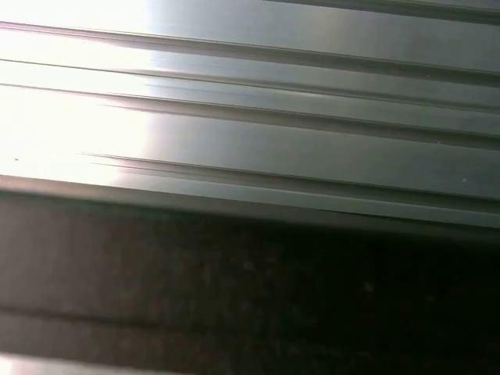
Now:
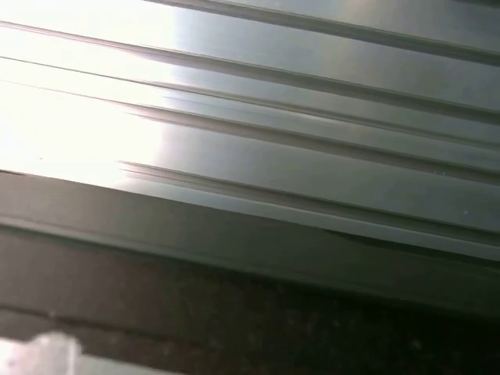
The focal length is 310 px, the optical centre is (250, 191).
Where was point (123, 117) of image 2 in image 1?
[103, 111]
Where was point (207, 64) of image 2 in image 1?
[190, 46]
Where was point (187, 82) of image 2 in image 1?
[171, 68]
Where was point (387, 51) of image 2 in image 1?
[381, 18]
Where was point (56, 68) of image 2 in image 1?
[23, 62]
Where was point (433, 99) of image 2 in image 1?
[433, 66]
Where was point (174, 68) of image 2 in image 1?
[155, 54]
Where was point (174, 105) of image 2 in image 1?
[158, 93]
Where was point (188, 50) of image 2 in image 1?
[168, 32]
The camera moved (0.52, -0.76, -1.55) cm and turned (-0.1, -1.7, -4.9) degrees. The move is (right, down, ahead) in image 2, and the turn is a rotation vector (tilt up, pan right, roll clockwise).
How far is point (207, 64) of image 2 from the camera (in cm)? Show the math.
Match in image 1: (190, 46)
Lens distortion: small
Without the rotation = (190, 46) rotated by (0.1, 1.7, 4.9) degrees = (212, 42)
Disparity in y = 42 - 64 = -22 px
Pixels from centre = 42 - 191 = -149 px
Depth = (focal length * move down - pixels from centre * move ahead) / disparity = (310 * (-0.76) - (-149) * (-1.55)) / (-22) = (-235.6 - 230.95) / (-22) = -466.55 / (-22) = 21.2 cm
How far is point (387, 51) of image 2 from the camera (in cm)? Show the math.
Match in image 1: (381, 18)
Lens distortion: small
Without the rotation = (381, 18) rotated by (0.1, 1.7, 4.9) degrees = (407, 27)
Disparity in y = 27 - 51 = -24 px
Pixels from centre = 27 - 191 = -164 px
Depth = (focal length * move down - pixels from centre * move ahead) / disparity = (310 * (-0.76) - (-164) * (-1.55)) / (-24) = (-235.6 - 254.2) / (-24) = -489.8 / (-24) = 20.4 cm
